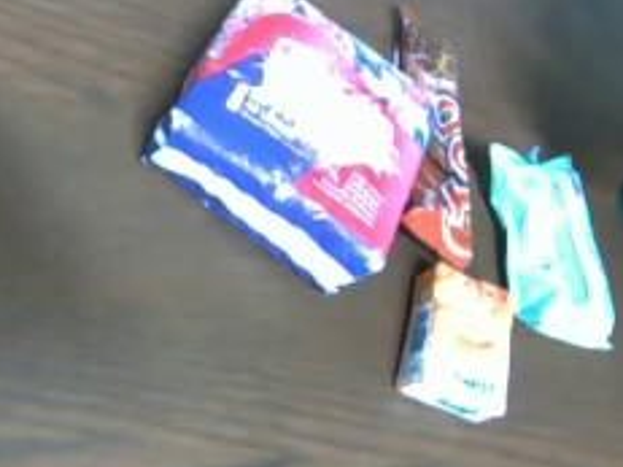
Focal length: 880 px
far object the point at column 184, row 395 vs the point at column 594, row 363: The point at column 594, row 363.
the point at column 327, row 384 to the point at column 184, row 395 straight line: 8.6 cm.
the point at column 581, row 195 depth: 60.4 cm.
